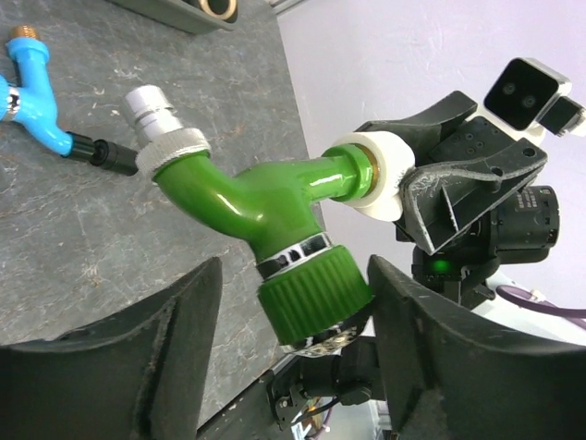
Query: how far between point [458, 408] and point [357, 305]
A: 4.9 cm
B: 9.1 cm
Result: A
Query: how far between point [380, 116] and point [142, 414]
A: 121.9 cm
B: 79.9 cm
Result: B
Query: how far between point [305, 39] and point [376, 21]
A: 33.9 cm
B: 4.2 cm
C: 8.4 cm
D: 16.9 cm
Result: D
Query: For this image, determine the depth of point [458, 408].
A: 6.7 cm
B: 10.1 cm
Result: A
